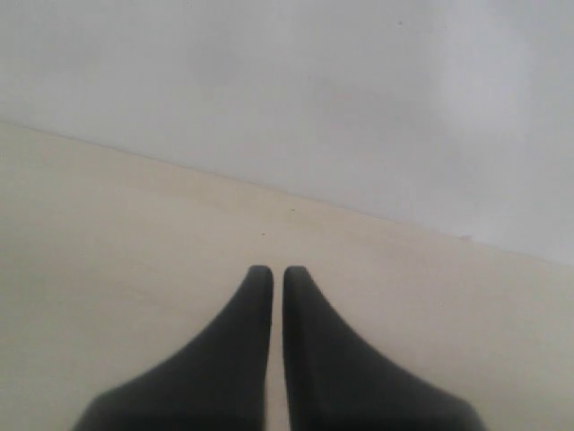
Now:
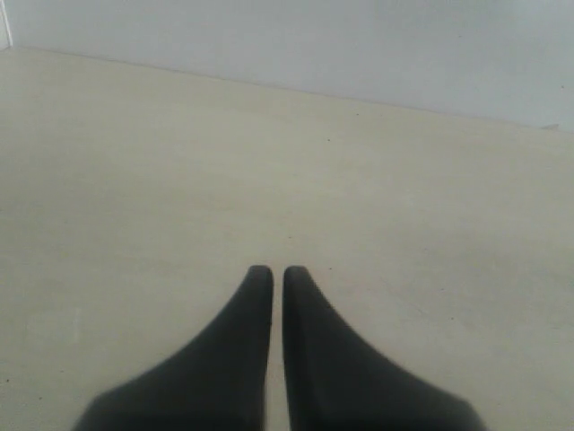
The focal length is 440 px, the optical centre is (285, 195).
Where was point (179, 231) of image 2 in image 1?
[99, 329]
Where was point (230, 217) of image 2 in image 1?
[156, 316]
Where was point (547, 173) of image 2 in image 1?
[463, 288]
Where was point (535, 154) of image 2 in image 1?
[453, 269]
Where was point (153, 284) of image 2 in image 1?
[61, 392]
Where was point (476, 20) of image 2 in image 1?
[405, 143]
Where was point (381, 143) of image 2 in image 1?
[315, 245]
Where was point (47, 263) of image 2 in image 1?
out of view
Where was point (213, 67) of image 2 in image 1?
[160, 154]
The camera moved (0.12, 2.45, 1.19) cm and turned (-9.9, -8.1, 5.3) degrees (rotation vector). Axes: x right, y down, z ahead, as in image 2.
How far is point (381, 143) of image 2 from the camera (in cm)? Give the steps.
In image 1: (315, 245)
Lens distortion: small
Corrected for the turn = (315, 245) rotated by (9.9, 8.1, -5.3) degrees = (379, 163)
Shift in y = 163 − 143 = 20 px
Pixels from centre = 163 − 195 = -32 px
Depth = (focal length × move down − pixels from centre × move ahead) ÷ shift = (440 × 2.45 − (-32) × 1.19) ÷ 20 = (1078 − (-38.08)) ÷ 20 = 1116.08 ÷ 20 = 55.8 cm
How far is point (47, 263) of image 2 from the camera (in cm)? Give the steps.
In image 1: out of view, so can't triangulate
Depth ≈ 34.8 cm
